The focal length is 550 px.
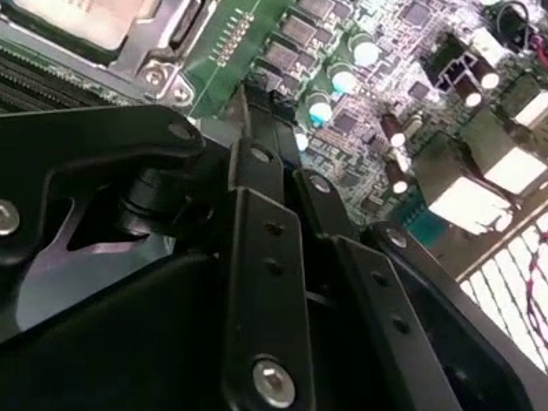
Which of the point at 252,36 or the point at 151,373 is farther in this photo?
the point at 252,36

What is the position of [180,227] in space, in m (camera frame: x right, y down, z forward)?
(-0.019, 0.004, 0.110)

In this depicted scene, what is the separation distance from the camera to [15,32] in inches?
6.79

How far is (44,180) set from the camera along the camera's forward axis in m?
0.078

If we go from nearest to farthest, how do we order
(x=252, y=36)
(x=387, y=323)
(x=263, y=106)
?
1. (x=387, y=323)
2. (x=263, y=106)
3. (x=252, y=36)

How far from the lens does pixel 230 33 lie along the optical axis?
0.180m

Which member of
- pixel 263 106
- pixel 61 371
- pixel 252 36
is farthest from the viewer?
pixel 252 36

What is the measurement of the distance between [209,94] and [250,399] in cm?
14.9

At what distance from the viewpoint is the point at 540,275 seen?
182 millimetres

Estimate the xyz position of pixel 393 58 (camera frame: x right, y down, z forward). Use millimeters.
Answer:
(41, -51, 189)

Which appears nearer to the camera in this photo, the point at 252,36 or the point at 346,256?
the point at 346,256

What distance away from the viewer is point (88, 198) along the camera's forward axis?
0.315ft

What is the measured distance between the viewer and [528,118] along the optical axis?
0.189 m

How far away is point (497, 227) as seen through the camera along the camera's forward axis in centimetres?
20.0

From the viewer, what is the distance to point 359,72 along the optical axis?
0.191 metres

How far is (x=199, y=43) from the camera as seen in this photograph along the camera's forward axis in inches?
7.17

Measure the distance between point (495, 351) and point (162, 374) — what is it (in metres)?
0.062

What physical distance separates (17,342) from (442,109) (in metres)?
0.176

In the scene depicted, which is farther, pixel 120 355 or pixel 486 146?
pixel 486 146

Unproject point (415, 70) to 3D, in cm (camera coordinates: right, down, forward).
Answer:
(4.9, -4.7, 19.2)

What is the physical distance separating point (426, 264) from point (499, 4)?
10.4 cm

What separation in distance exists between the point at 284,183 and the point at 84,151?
0.167ft
